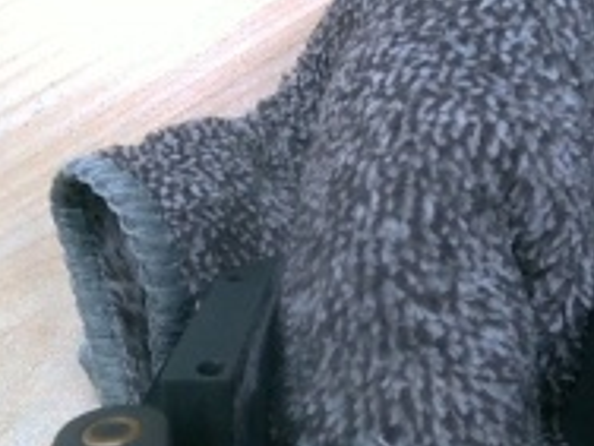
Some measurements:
(1) Compare the spot at (4, 207) with the spot at (371, 270): which one is closer to the camera?
Solution: The spot at (371, 270).
(2) How much more remote from the camera is the spot at (254, 248) than the spot at (352, 346)?
Solution: Roughly 24mm.
(3) What's the camera depth reading for the spot at (109, 279)?
Solution: Roughly 100mm.
(4) Compute the depth of the spot at (156, 207) in camera coordinates.
Solution: Roughly 93mm.
(5) Give me the range from the camera to the spot at (1, 52).
Solution: Roughly 154mm.
(6) Report the point-to-point distance between the spot at (156, 207) and the spot at (254, 248).
Solution: Roughly 15mm.
(7) For the log: distance between the spot at (4, 207) and the spot at (109, 279)?
Solution: Roughly 47mm.
(8) In three-dimensional space, how far apart are the spot at (1, 52) and the spot at (371, 270)?
Solution: Roughly 113mm.
